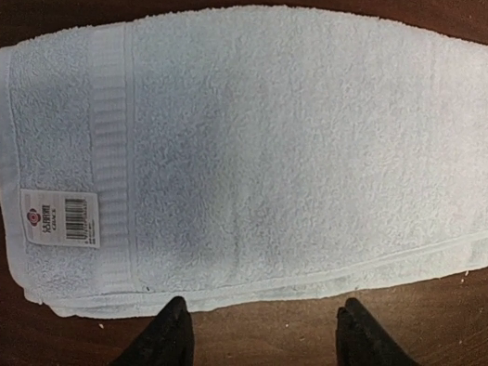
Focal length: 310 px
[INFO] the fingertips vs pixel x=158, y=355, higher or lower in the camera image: higher
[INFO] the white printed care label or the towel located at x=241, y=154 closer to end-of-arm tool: the towel
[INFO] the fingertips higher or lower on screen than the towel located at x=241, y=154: lower
